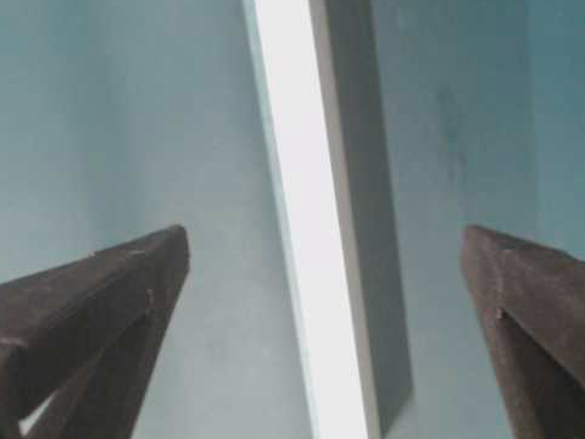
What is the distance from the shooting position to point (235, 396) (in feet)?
1.036

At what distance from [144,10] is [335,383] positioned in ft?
0.505

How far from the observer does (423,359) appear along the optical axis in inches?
11.80

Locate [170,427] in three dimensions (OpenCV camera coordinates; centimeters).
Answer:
(-5.0, 8.4, 32.4)

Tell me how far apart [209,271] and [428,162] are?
0.091 m

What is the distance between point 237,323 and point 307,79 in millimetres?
98

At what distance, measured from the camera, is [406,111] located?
267 millimetres

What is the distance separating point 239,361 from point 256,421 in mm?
28

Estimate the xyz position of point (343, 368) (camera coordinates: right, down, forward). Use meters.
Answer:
(0.019, 0.057, 0.303)

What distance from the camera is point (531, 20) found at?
0.252m

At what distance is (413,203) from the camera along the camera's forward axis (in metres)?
0.278

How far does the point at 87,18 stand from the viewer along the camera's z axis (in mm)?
269

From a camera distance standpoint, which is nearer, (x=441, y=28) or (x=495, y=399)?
(x=441, y=28)

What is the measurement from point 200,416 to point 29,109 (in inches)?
5.36

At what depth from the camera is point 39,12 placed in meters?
0.270

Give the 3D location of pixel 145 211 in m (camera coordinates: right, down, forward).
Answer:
(-0.054, -0.003, 0.291)

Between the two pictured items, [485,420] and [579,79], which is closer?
[579,79]

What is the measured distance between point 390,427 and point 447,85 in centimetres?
13.7

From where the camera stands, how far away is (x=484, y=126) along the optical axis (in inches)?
10.46

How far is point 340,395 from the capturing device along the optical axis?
1.007ft
